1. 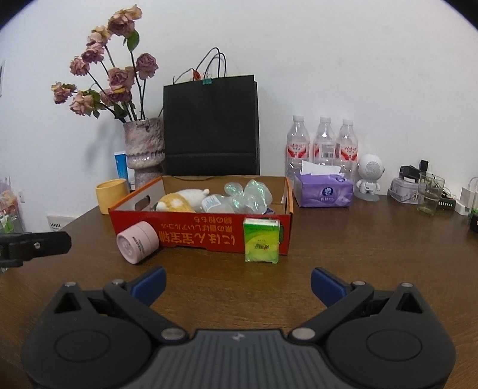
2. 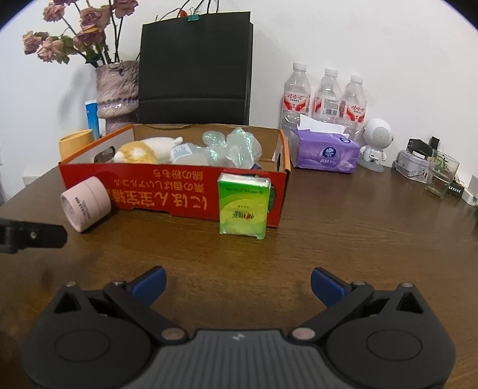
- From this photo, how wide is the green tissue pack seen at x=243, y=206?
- 4.9 cm
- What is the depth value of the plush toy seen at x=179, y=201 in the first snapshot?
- 39.9 cm
